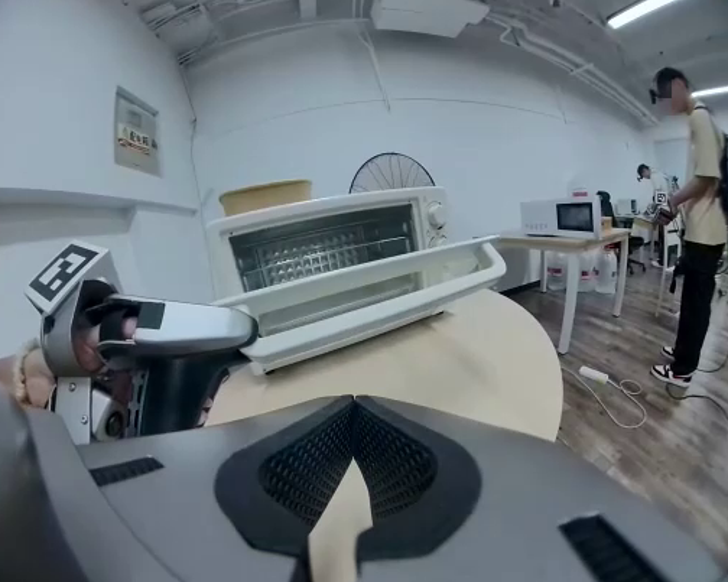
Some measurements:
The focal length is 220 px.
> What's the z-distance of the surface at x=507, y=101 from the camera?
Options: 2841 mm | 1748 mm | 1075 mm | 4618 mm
1748 mm
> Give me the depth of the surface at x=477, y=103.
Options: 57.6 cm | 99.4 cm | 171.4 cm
171.4 cm
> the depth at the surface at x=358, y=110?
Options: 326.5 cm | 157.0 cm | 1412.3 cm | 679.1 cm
157.0 cm
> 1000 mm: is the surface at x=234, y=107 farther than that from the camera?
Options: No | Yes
Yes
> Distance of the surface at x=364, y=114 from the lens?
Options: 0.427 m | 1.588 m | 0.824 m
1.588 m
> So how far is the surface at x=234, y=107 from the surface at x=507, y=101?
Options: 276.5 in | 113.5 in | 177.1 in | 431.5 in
113.5 in
